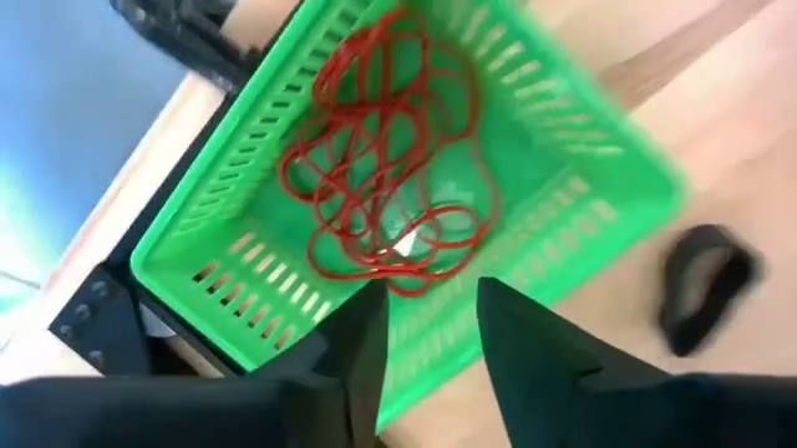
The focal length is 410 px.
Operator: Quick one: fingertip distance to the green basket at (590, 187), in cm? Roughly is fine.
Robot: approx. 7 cm
